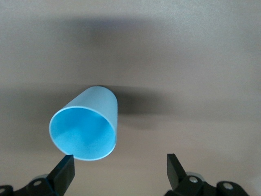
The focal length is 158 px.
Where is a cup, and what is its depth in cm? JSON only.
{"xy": [87, 130], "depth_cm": 22.8}
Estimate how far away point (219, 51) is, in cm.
20.6
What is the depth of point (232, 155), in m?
0.28
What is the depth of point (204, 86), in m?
0.23
